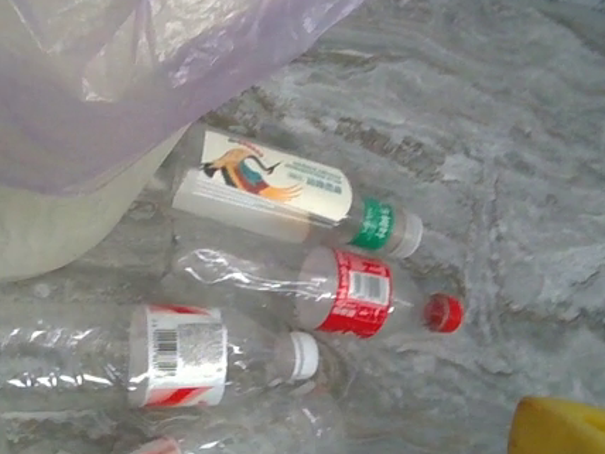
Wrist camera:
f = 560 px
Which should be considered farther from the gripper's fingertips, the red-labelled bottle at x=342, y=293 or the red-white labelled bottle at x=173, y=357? red-labelled bottle
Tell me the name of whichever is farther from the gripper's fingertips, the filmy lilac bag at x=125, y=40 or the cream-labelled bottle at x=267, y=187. cream-labelled bottle
